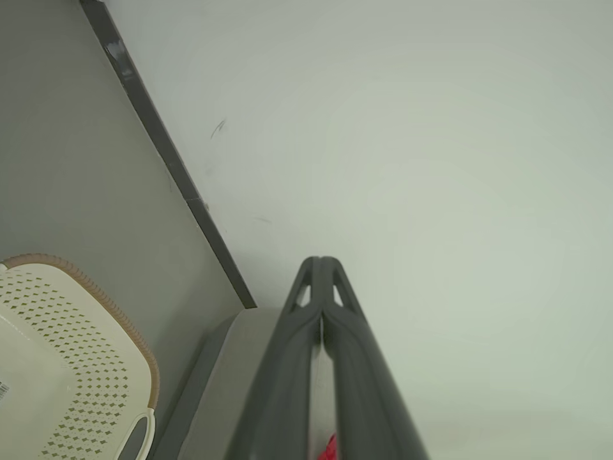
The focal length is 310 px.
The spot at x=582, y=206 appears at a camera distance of 710 mm.
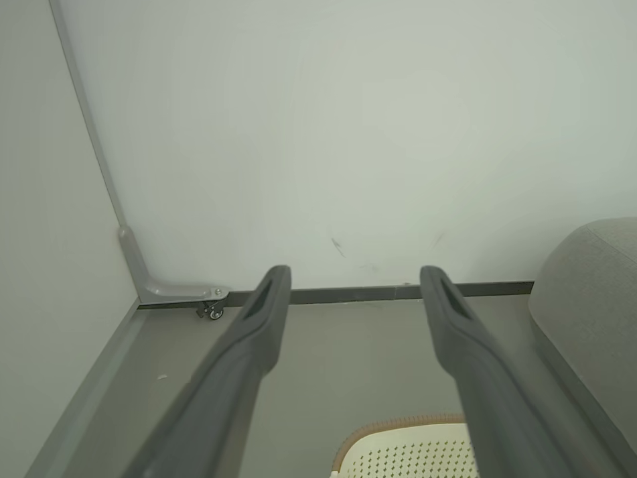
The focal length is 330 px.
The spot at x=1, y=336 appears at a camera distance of 500 mm.
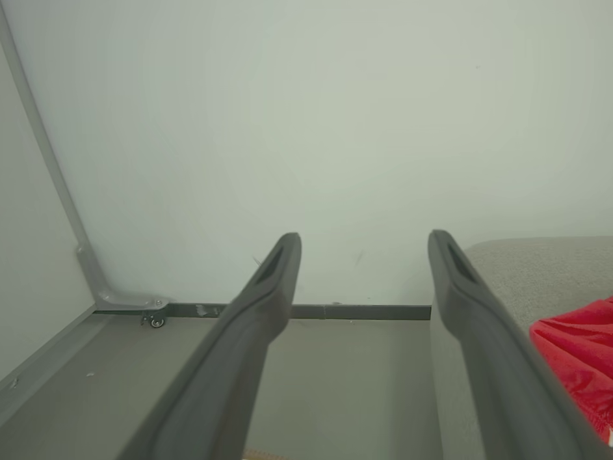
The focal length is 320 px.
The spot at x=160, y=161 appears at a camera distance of 819 mm.
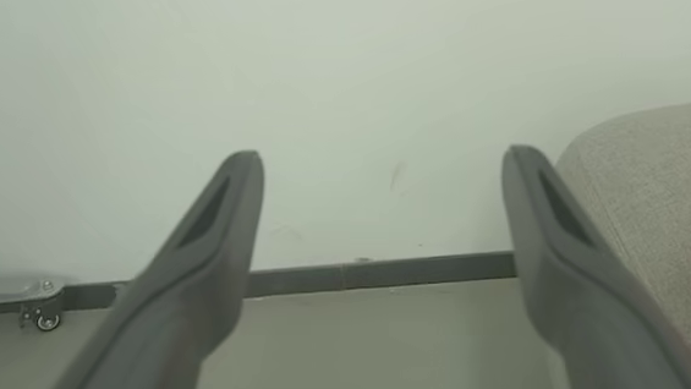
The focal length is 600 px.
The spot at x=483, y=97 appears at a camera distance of 793 mm.
